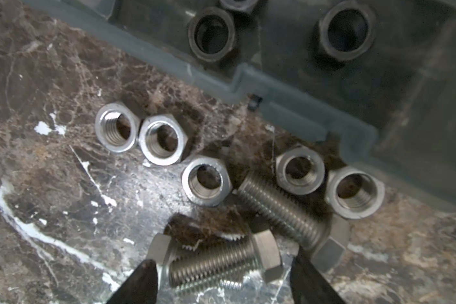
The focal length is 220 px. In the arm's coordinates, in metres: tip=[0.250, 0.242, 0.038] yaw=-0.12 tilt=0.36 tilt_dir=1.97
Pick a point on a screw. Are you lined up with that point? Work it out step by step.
Screw: at (209, 264)
Where the gripper would land: (224, 262)
Error right in the picture ~ -0.007 m
Error up in the picture ~ -0.001 m
Picture right, in the arm's axes = (cos(yaw), sin(yaw)) = (cos(-0.12), sin(-0.12)) = (0.993, -0.120)
Picture up, in the arm's axes = (-sin(yaw), cos(yaw)) = (0.120, 0.993)
Move = error right * picture right + error up * picture up = -0.007 * (0.993, -0.120) + (-0.001) * (0.120, 0.993) = (-0.007, 0.000) m
Goal = tip + move = (0.250, 0.242) + (-0.007, 0.000) = (0.243, 0.242) m
Length of the move = sqrt((-0.007)**2 + 0.000**2) = 0.007 m
Lined up (within 0.02 m)? 0.007 < 0.02, so yes
